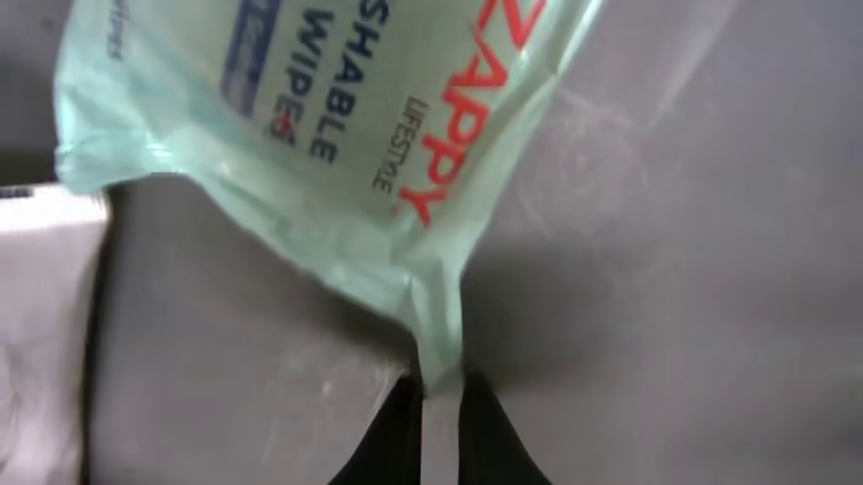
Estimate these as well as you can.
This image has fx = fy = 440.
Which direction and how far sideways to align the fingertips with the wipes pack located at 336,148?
left by 1.6 centimetres
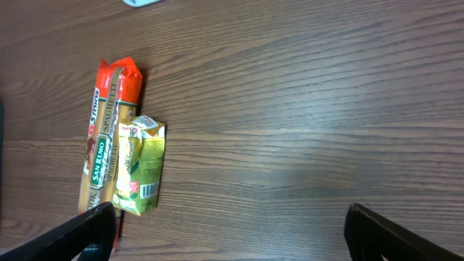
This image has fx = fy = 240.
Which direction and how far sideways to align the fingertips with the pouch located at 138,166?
left by 12.9 centimetres
